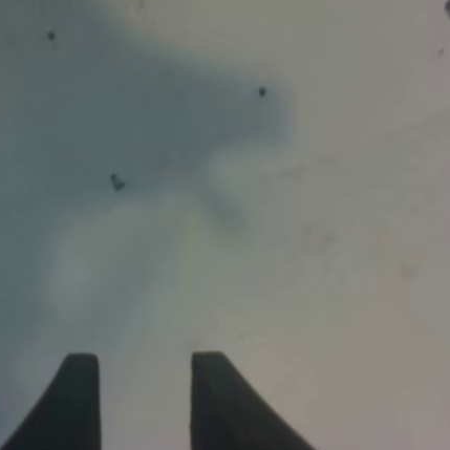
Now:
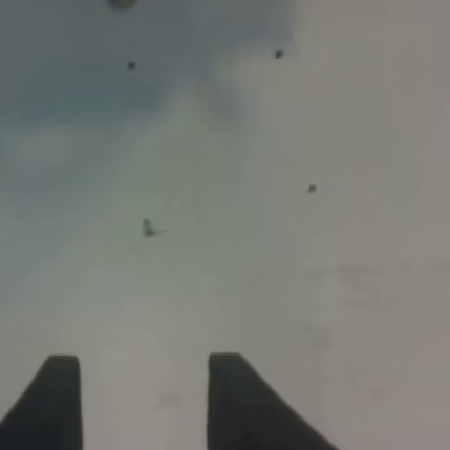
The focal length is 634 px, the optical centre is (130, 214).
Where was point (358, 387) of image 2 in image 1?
[404, 281]
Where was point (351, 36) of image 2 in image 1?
out of view
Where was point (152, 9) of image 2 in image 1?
out of view
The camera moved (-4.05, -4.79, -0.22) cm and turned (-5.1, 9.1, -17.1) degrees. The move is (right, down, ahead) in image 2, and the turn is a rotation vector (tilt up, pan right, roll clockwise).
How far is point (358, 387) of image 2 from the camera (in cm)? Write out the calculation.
Match in image 1: (404, 281)
Lens distortion: small
With the camera's turn undone = (404, 281) rotated by (5.1, -9.1, 17.1) degrees = (269, 282)
Shift in y = 282 - 387 = -105 px
Pixels from centre = 282 - 214 = 68 px
Depth = (focal length * move down - pixels from centre * move ahead) / shift = (634 * (-4.79) - 68 * (-0.22)) / (-105) = (-3036.86 - (-14.96)) / (-105) = -3021.9 / (-105) = 28.8 cm
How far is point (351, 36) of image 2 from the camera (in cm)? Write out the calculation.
Match in image 1: out of view, so can't triangulate
Depth by eye ≈ 25.5 cm
